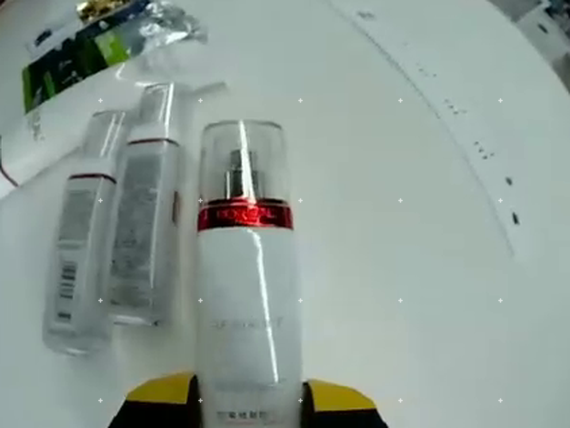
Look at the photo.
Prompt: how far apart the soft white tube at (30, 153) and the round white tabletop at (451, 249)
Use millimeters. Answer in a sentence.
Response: In the real scene, the soft white tube at (30, 153) and the round white tabletop at (451, 249) are separated by 261 mm, point to point.

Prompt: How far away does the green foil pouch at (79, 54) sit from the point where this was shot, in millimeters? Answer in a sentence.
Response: From the lens, the green foil pouch at (79, 54) is about 169 mm away.

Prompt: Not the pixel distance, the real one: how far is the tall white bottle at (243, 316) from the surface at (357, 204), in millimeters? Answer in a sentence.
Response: The straight-line distance between the tall white bottle at (243, 316) and the surface at (357, 204) is 93 mm.

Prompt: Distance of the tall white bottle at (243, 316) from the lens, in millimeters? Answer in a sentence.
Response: The range from the camera to the tall white bottle at (243, 316) is 89 mm.

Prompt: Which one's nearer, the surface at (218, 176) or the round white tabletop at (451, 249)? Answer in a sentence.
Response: In this photo, of the surface at (218, 176) and the round white tabletop at (451, 249), the one closer to the camera is the surface at (218, 176).

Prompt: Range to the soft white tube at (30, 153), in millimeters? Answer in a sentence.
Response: In this image, the depth of the soft white tube at (30, 153) is roughly 115 mm.

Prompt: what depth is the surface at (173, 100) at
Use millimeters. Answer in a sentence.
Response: Seen from the camera, the surface at (173, 100) lies at a depth of 136 mm.

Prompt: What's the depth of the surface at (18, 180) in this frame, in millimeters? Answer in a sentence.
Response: The range from the camera to the surface at (18, 180) is 117 mm.

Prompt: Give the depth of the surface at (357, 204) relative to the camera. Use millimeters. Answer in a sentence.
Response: From where the picture was taken, the surface at (357, 204) is about 155 mm away.

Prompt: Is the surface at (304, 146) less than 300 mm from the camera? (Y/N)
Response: Y

